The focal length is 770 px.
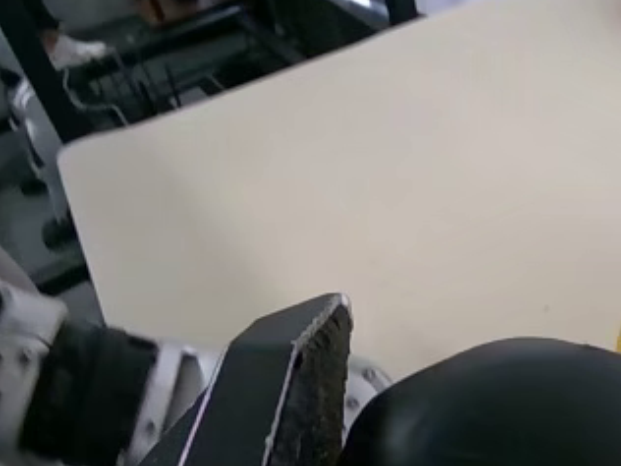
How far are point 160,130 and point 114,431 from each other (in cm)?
50.2

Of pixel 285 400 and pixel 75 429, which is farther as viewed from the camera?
pixel 75 429

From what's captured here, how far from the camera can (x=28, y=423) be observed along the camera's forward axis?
0.32 m

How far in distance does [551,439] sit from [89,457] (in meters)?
0.30

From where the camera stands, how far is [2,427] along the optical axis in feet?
1.04

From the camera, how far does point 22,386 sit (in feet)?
1.04

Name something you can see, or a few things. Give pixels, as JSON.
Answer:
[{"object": "table", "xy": [452, 177]}]

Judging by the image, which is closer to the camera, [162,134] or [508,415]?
[508,415]

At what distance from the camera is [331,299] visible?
9.5 centimetres

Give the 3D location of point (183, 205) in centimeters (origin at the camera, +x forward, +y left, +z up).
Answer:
(66.7, 10.3, 2.2)

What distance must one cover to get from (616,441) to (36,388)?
0.29 meters

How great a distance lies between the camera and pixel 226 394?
0.07 metres

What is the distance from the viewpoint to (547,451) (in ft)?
0.23

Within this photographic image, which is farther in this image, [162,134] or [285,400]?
[162,134]

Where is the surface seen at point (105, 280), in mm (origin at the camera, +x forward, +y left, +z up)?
(614, 153, -36)

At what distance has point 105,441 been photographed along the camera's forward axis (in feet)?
1.08

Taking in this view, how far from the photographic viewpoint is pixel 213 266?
0.59 m
